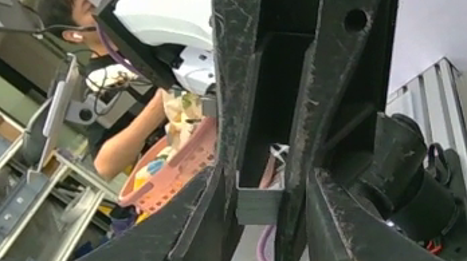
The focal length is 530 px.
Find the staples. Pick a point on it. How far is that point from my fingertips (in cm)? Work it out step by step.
Where the fingertips would meet: at (264, 176), depth ≈ 14.9 cm
Staples: at (259, 208), depth ≈ 15.5 cm
Forward = object depth − fingertip depth = 15.5 − 14.9 = 0.6 cm
Right of the fingertips ≈ -0.1 cm
Down from the fingertips ≈ 1.0 cm
Distance = √(forward² + right² + down²) = √(0.6² + (-0.1)² + 1.0²) = 1.2 cm
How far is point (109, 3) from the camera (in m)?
0.495
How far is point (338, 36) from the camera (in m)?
0.170
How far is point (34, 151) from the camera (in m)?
0.763
